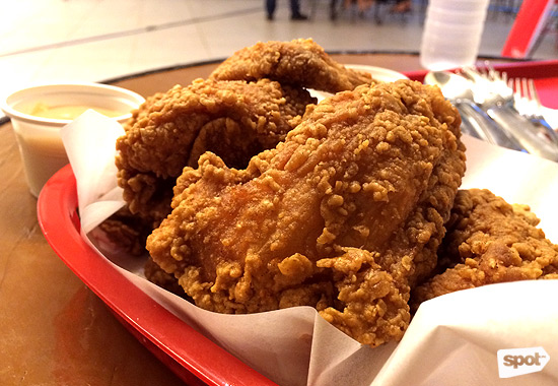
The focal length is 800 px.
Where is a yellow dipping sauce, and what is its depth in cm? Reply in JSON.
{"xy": [69, 111], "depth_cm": 44.3}
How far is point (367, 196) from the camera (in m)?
0.29
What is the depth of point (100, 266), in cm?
31.6
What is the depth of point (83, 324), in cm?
32.3
